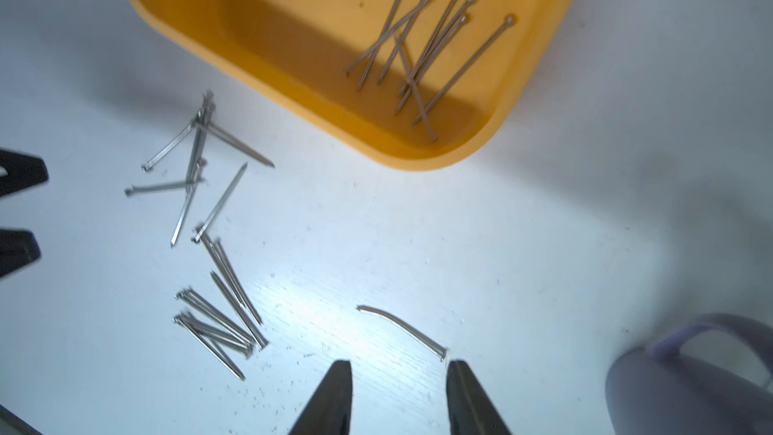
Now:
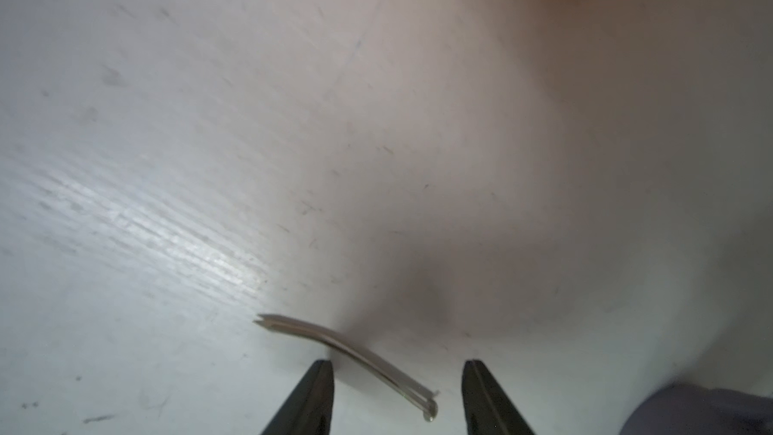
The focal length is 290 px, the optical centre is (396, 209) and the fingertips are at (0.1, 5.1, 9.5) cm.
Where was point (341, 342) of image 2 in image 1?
[393, 318]
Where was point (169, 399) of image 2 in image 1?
[331, 346]
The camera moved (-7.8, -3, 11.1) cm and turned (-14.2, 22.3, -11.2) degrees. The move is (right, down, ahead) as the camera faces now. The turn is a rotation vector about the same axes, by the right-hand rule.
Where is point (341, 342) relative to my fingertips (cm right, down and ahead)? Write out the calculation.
Match in image 1: (393, 318)
Lens distortion: small
Without the rotation = (393, 318) rotated by (14.2, -22.3, 11.2) degrees = (262, 233)
Parallax in y = 233 − 342 = -109 px
Pixels from centre = 233 − 209 = 24 px
Depth = (focal length × move down − pixels from centre × move ahead) / parallax = (290 × (-3) − 24 × 11.1) / (-109) = (-870 − 266.4) / (-109) = -1136.4 / (-109) = 10.4 cm
Right of the camera ≈ -2.0 cm
Down from the camera ≈ 4.5 cm
From the fingertips = (right, down, depth) − fingertips = (-2.0, 4.5, 10.4) − (0.1, 5.1, 9.5) = (-2.1, -0.6, 0.9) cm
If I closed now, would that point be between the fingertips? maybe
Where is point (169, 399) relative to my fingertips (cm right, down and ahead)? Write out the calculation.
Match in image 1: (331, 346)
Lens distortion: small
Without the rotation = (331, 346) rotated by (14.2, -22.3, 11.2) degrees = (183, 255)
Parallax in y = 255 − 399 = -144 px
Pixels from centre = 255 − 209 = 46 px
Depth = (focal length × move down − pixels from centre × move ahead) / parallax = (290 × (-3) − 46 × 11.1) / (-144) = (-870 − 510.6) / (-144) = -1380.6 / (-144) = 9.6 cm
Right of the camera ≈ -7.5 cm
Down from the camera ≈ 5.8 cm
From the fingertips = (right, down, depth) − fingertips = (-7.5, 5.8, 9.6) − (0.1, 5.1, 9.5) = (-7.6, 0.7, 0.1) cm
If I closed now, would that point be between the fingertips? no
